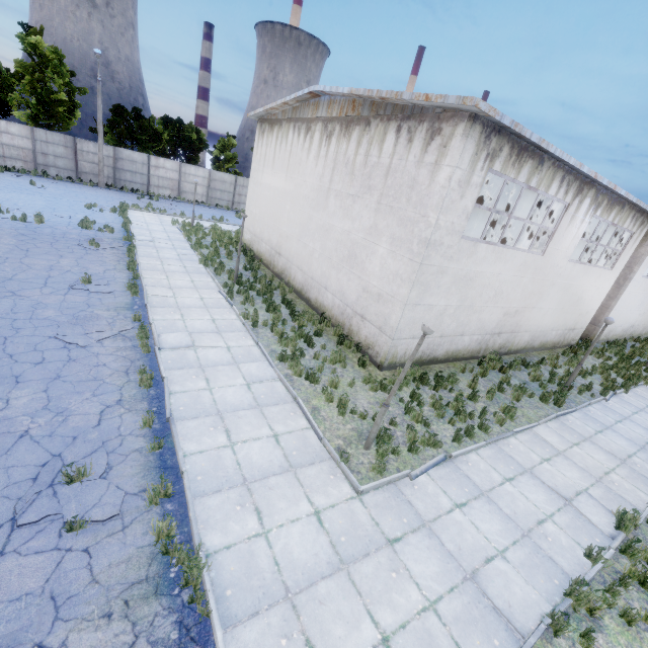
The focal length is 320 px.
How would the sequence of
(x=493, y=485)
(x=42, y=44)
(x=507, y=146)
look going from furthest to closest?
(x=42, y=44), (x=507, y=146), (x=493, y=485)

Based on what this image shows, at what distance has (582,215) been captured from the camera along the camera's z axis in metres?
13.4

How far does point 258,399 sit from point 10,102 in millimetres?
38092

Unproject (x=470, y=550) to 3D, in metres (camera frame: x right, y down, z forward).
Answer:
(2.74, 4.23, 6.06)

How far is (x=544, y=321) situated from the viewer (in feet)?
53.8

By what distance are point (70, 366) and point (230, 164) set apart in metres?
38.4

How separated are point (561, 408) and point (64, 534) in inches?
583

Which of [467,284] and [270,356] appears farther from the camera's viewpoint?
[467,284]

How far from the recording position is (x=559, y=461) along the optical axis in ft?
30.3

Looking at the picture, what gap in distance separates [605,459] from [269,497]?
1040 centimetres

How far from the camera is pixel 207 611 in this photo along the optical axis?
14.2 feet

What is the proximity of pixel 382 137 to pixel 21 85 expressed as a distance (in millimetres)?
33782

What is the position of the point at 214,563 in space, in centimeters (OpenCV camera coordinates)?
(-165, 359, 486)

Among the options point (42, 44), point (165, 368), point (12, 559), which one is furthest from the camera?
point (42, 44)

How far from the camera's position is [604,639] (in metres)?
5.22

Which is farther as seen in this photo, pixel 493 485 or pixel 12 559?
pixel 493 485

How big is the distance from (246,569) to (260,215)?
18.9 m

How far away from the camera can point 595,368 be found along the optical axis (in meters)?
17.1

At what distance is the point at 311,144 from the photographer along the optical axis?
15109 millimetres

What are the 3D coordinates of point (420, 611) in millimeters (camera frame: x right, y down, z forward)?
(1477, 4385, 4949)

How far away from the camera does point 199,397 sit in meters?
8.02

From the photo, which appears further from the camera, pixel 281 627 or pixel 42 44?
pixel 42 44

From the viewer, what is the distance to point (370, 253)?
465 inches
